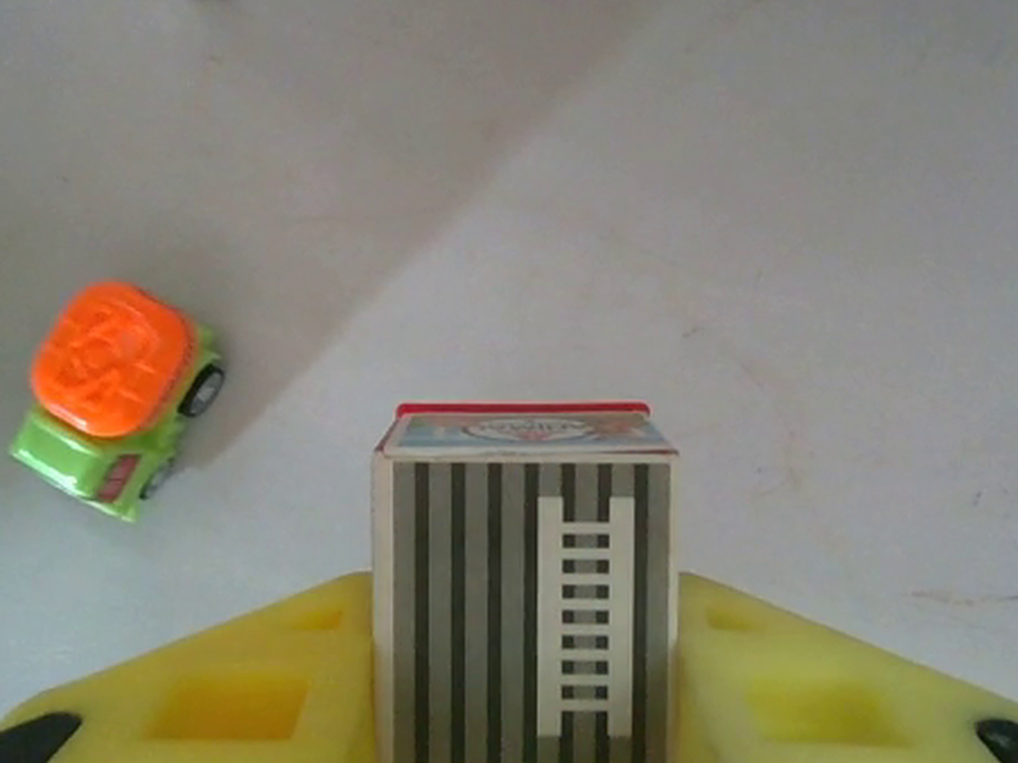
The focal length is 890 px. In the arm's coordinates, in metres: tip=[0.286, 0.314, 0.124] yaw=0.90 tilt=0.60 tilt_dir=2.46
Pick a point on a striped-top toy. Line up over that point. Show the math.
Striped-top toy: pixel (520, 610)
Where the gripper would land: (527, 621)
Gap right in the image ~ -0.001 m
Gap up in the image ~ 0.004 m
Image right, in the arm's axes = (cos(yaw), sin(yaw)) = (cos(0.90), sin(0.90)) = (0.622, 0.783)
Image up, in the arm's axes = (-sin(yaw), cos(yaw)) = (-0.783, 0.622)
Move = gap right * image right + gap up * image up = -0.001 * (0.622, 0.783) + 0.004 * (-0.783, 0.622) = (-0.004, 0.002) m
Target = tip + move = (0.286, 0.314) + (-0.004, 0.002) = (0.282, 0.316) m
Distance to move = sqrt((-0.004)**2 + 0.002**2) = 0.004 m
Already lined up (within 0.02 m)? 0.004 < 0.02, so yes
